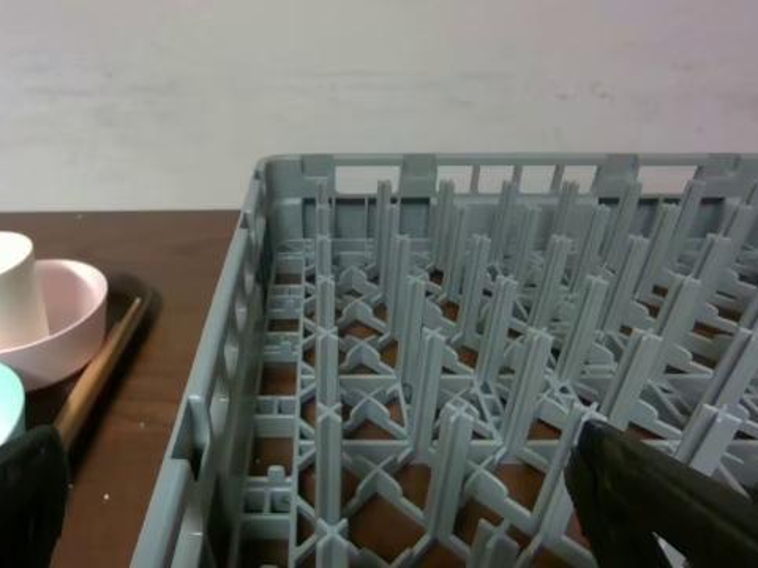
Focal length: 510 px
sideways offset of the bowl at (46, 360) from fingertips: 0.169 metres to the left
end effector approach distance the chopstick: 0.202 metres
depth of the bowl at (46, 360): 0.326 metres
